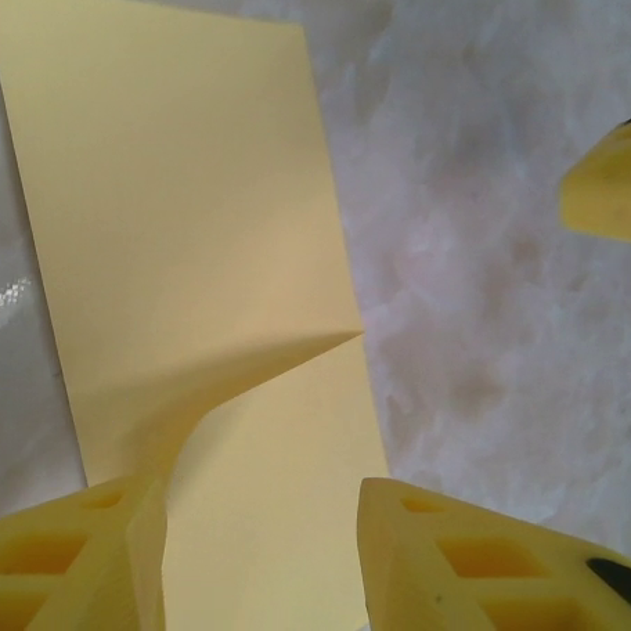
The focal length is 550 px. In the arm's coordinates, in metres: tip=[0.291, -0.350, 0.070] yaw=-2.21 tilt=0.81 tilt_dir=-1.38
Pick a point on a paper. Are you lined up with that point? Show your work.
Paper: pixel (186, 202)
Spot straight below the gripper: (142, 459)
Offset right in the image ≈ 0.010 m
Offset up in the image ≈ 0.066 m
Image right, in the arm's axes = (cos(yaw), sin(yaw)) = (cos(-2.21), sin(-2.21)) = (-0.597, -0.803)
Image up, in the arm's axes = (-sin(yaw), cos(yaw)) = (0.803, -0.597)
Move = offset right × image right + offset up × image up = 0.010 × (-0.597, -0.803) + 0.066 × (0.803, -0.597) = (0.047, -0.047) m
Goal = tip + move = (0.291, -0.350) + (0.047, -0.047) = (0.338, -0.397) m
Distance to move = √(0.047² + (-0.047)²) = 0.066 m
Lined up (within 0.02 m)? 0.066 ≥ 0.02, so no
